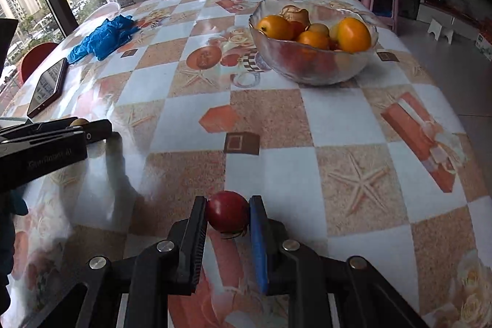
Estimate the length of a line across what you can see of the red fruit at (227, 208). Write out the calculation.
Real size ≈ 2.4 cm
Opposite edges: (227, 190), (227, 234)
Size in pixels = 234 − 190 = 44 px
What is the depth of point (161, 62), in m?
0.259
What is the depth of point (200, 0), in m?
0.400
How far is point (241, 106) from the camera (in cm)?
19.0
